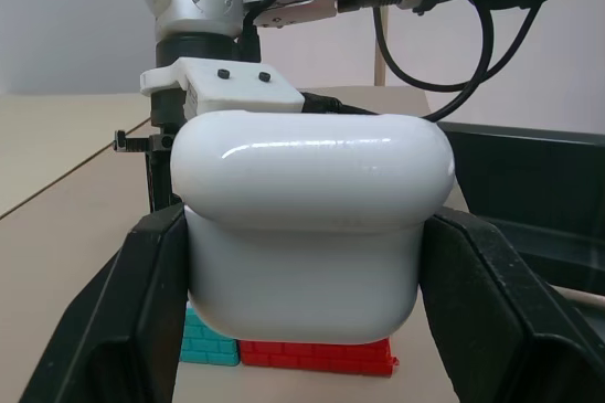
How wide is the small glossy white case from the gripper's point of view? Measure in inches. A rough figure will do. Number only.
Answer: 2
What's the depth of the small glossy white case in this frame? Measure in inches. A rough figure will do. Number only.
Answer: 3
